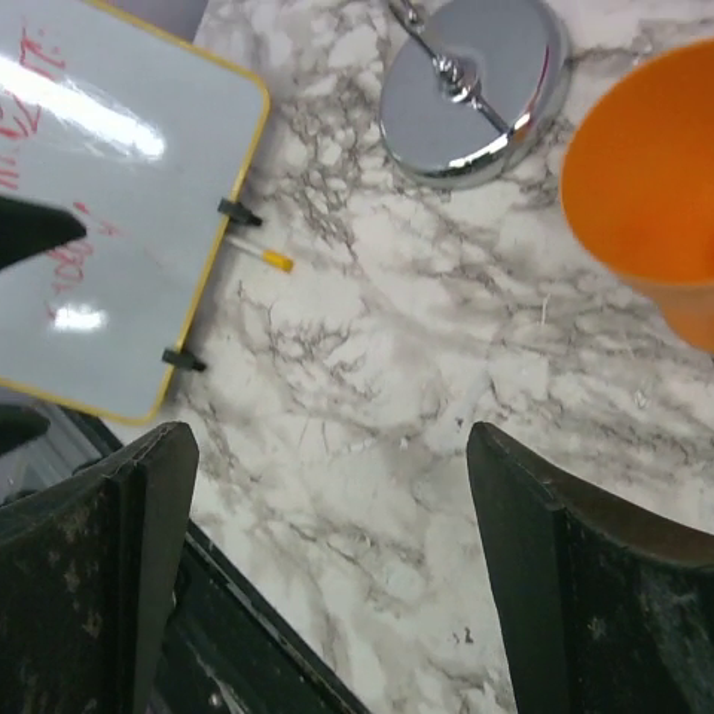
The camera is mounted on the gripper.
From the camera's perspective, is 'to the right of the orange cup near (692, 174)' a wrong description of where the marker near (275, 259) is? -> yes
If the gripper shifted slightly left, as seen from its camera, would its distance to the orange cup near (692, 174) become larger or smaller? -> larger
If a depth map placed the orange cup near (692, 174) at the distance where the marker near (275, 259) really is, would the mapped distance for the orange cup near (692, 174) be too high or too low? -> too high
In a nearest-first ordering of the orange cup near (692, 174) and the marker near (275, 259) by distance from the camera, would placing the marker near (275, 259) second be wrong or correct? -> correct
